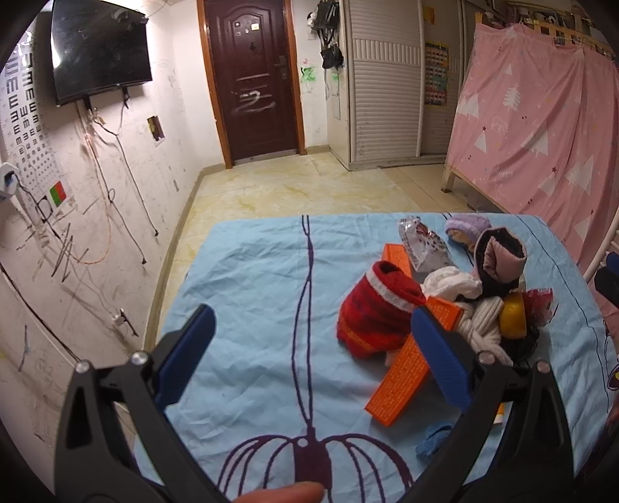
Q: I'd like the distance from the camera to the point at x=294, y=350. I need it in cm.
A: 18.5 centimeters
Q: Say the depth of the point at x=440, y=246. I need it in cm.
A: 22.7 centimeters
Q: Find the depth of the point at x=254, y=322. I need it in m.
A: 0.207 meters
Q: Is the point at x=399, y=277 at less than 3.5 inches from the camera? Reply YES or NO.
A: NO
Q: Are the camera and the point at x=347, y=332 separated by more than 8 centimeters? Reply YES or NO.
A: YES
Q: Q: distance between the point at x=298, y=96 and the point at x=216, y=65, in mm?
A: 908 millimeters
